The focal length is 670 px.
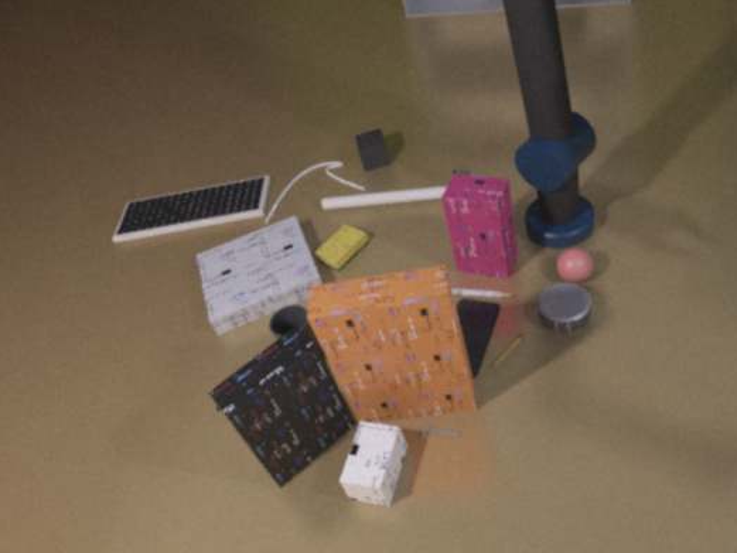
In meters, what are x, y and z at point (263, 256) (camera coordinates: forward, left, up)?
(1.328, 0.204, 0.038)

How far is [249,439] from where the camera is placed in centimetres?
91.7

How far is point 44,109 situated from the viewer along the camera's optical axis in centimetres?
214.2

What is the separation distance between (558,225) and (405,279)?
44.3 cm

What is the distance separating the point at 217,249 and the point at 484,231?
0.562 meters

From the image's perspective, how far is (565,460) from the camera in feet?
3.045

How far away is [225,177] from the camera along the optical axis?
1.633m

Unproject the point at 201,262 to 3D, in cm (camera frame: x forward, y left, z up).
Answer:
(136.4, 33.3, 2.7)

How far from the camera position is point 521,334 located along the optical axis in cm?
108.7

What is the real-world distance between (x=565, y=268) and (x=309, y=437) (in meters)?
0.500

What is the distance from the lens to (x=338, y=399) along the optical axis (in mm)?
999

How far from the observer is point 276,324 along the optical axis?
1.155m

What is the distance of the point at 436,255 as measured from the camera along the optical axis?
127.3 cm

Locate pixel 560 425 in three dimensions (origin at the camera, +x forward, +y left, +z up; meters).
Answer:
(0.967, -0.280, -0.217)

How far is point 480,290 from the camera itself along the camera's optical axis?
1.171 meters

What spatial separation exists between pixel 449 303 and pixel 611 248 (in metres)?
0.472
